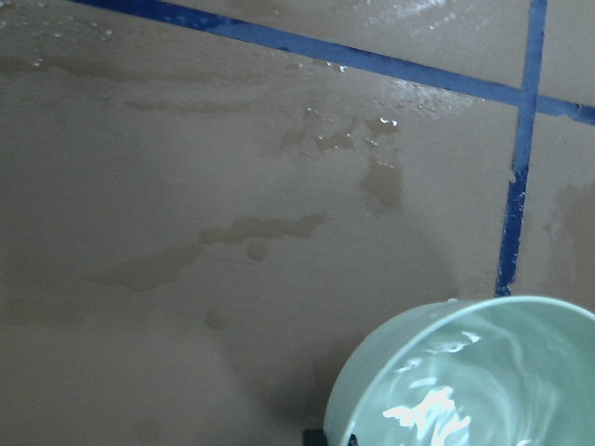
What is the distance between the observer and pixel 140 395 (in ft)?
0.66

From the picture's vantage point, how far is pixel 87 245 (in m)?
0.20

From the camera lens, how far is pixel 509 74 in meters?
0.23

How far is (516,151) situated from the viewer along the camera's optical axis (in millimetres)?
233

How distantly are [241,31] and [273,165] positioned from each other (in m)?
0.07

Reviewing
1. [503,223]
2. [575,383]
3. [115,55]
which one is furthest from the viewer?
[503,223]

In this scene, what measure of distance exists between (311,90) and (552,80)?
136 mm

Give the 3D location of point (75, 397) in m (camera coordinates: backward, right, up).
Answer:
(-0.195, -0.101, -0.078)

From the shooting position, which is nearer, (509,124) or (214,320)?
(214,320)

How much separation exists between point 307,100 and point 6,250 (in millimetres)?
156

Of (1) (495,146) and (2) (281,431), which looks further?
(1) (495,146)

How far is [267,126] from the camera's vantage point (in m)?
0.21

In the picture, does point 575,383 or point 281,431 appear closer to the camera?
point 575,383

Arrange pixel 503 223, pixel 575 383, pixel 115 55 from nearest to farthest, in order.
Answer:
pixel 575 383 < pixel 115 55 < pixel 503 223

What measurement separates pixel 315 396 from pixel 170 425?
69 mm

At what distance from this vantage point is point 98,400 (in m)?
0.20

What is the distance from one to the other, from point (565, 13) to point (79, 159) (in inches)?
10.60

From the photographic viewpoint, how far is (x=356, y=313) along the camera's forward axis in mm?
216

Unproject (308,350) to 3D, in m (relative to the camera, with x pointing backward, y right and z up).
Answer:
(-0.212, 0.005, -0.061)

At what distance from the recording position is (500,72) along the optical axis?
0.765ft

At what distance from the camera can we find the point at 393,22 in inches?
8.87

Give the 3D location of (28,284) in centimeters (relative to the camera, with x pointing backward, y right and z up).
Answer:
(-19.4, -12.1, -2.7)

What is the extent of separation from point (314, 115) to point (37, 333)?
164 mm
